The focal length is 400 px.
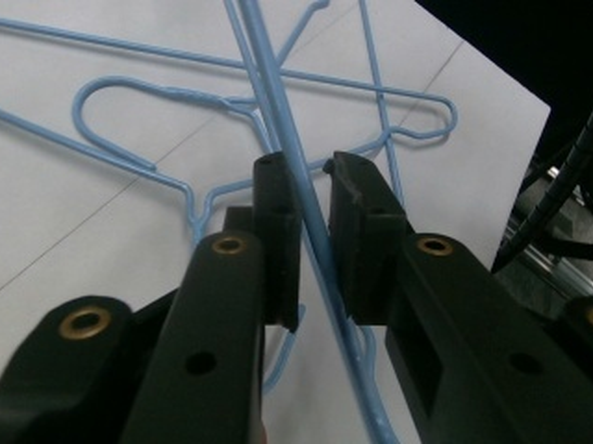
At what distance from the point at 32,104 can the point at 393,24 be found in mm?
292

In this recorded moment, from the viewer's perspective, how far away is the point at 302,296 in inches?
8.37

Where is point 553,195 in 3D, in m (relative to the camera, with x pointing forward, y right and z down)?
(0.232, 0.146, -0.015)

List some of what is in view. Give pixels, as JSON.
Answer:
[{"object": "blue hanger wire", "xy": [280, 111]}]

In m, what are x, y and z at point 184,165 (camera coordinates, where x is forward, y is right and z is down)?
(0.219, -0.062, -0.031)

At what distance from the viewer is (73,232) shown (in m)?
0.182

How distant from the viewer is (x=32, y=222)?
17.7 cm

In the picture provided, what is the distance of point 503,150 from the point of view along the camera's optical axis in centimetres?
33.4

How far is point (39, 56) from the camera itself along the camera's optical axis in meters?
0.213

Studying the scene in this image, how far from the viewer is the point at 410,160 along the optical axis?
28.9 centimetres

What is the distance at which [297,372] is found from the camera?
19.5 cm

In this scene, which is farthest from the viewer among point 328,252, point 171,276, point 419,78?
point 419,78

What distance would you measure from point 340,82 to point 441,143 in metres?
0.091

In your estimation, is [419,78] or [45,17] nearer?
[45,17]

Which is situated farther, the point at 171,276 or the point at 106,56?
the point at 106,56

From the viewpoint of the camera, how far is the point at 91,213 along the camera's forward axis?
0.189m

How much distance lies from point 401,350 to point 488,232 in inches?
9.25

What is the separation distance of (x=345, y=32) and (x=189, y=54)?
13.9cm
